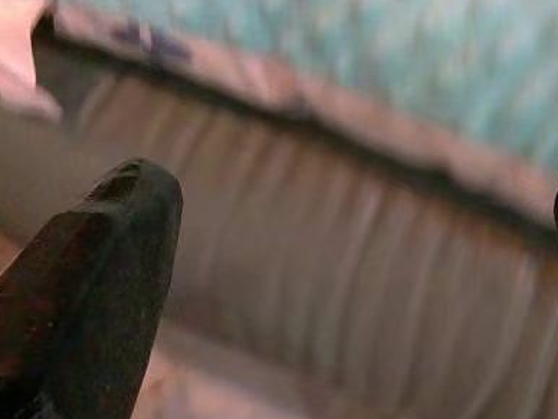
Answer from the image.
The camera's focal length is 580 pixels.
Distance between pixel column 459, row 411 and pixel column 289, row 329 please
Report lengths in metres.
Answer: Around 0.076 m
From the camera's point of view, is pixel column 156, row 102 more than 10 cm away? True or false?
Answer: True
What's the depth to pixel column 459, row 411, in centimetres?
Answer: Around 23.5 cm
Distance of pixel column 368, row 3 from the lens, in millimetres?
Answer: Around 205 mm
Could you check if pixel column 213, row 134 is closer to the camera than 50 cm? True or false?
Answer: True
